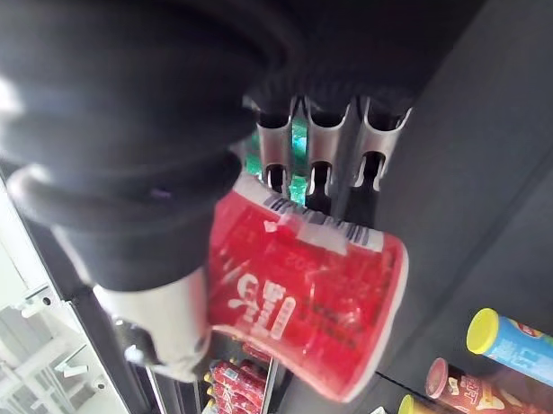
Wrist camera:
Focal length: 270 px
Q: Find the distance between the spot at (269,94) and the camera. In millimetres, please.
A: Around 96 millimetres.
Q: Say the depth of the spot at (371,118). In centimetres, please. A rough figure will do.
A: The camera is 11 centimetres from the spot at (371,118).
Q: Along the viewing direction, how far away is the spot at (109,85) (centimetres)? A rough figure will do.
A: Roughly 4 centimetres.
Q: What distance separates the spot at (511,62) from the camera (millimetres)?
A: It's about 384 millimetres away.
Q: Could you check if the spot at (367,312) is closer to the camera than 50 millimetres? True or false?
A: False.
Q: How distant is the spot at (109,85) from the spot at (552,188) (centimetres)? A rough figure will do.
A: They're about 55 centimetres apart.
